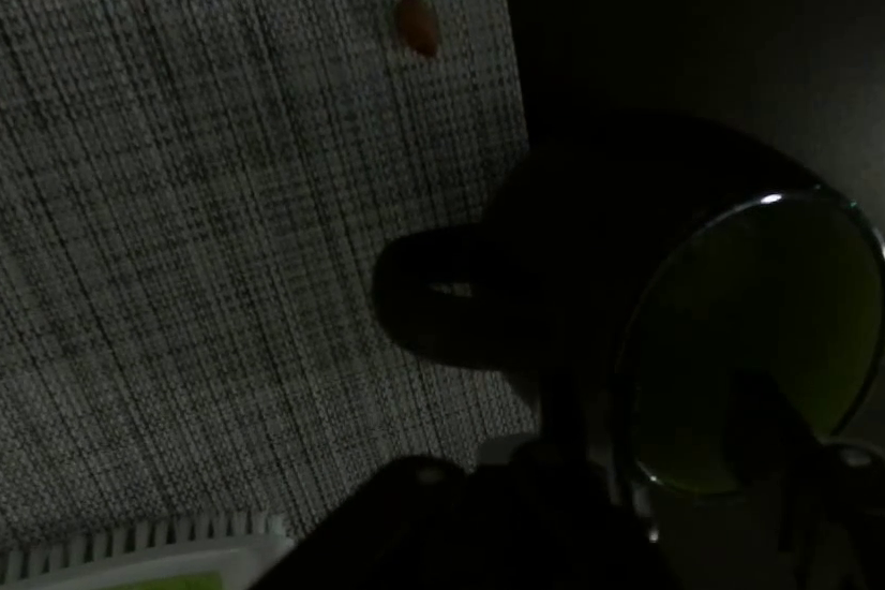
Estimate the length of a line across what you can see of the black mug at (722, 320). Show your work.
Real size: about 12.1 cm
Edge pixels: (493, 198), (863, 395)
Size in pixels = sqrt((863 - 493)^2 + (395 - 198)^2) = 419 px
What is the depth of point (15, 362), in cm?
23.8
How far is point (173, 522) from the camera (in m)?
0.273
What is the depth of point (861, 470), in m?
0.123
